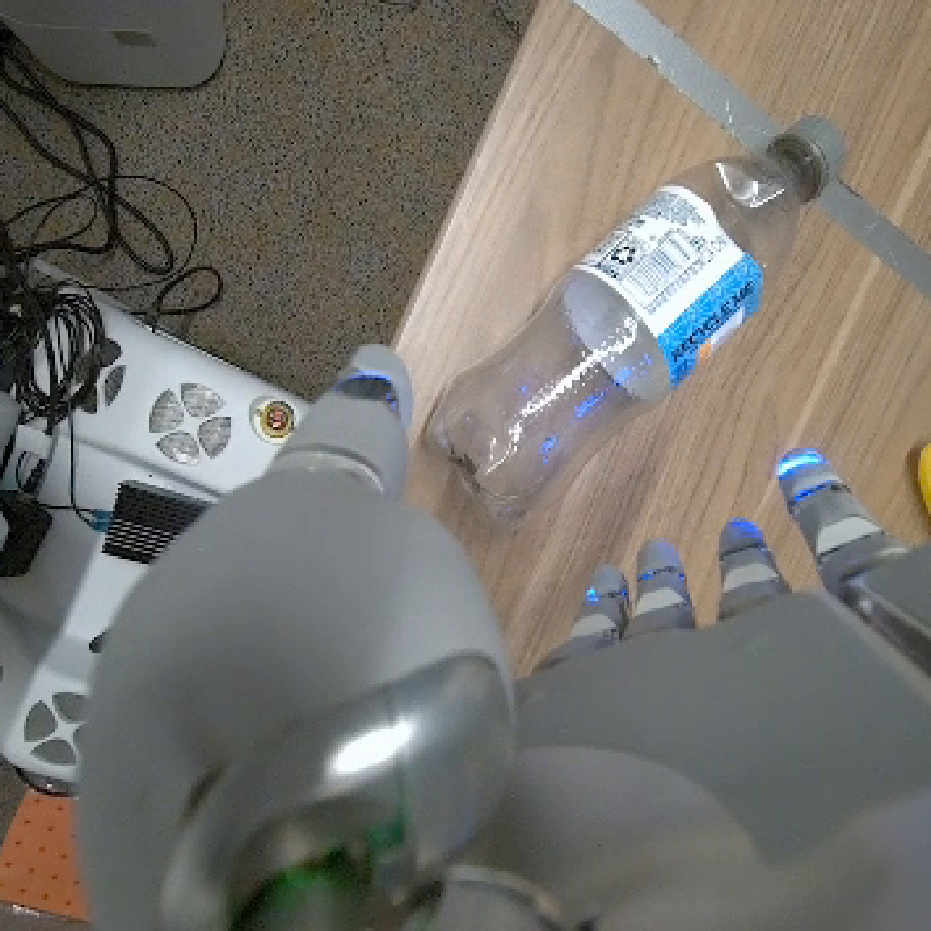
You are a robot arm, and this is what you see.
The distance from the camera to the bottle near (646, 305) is twenty-three centimetres.
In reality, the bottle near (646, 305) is six centimetres wide.
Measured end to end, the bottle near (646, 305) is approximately twenty-one centimetres.
